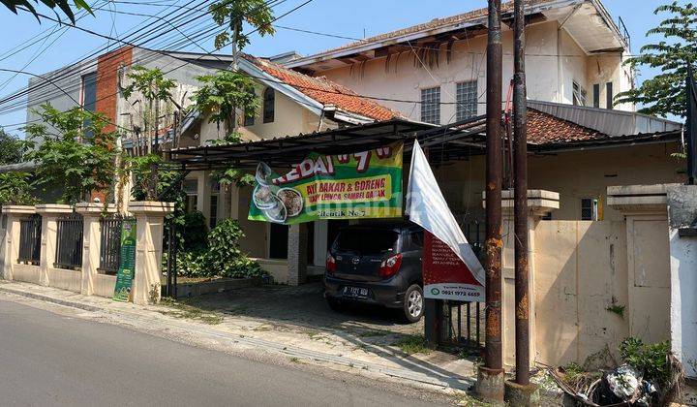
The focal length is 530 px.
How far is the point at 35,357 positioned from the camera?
7.06 m

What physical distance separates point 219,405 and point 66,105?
28.9 meters

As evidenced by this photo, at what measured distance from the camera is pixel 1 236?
18188 millimetres

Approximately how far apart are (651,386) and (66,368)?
665 cm

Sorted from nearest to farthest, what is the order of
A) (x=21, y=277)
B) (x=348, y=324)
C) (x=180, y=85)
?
(x=348, y=324) → (x=21, y=277) → (x=180, y=85)

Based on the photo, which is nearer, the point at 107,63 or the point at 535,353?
the point at 535,353

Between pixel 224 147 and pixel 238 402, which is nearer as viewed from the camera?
pixel 238 402

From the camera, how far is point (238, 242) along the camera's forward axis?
15984 mm

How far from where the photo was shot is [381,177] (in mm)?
9102

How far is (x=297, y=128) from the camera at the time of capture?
15203mm

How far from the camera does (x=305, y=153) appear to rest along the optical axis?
10.7 m

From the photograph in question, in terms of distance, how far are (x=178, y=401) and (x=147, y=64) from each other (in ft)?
79.6

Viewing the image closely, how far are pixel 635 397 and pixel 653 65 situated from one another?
11221 millimetres

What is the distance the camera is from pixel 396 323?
388 inches

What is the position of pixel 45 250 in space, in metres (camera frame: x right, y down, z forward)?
(-9.05, 1.40, 15.74)

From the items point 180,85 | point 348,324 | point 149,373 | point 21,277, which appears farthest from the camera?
point 180,85

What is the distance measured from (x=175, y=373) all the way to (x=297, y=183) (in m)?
4.78

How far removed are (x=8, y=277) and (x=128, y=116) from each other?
359 inches

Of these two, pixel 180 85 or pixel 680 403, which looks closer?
pixel 680 403

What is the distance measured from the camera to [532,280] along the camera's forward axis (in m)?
6.88

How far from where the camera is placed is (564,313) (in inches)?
263

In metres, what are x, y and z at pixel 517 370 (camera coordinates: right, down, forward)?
(1.87, 1.85, 5.86)

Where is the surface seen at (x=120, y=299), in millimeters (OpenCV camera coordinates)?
(-5412, 2287, 12539)
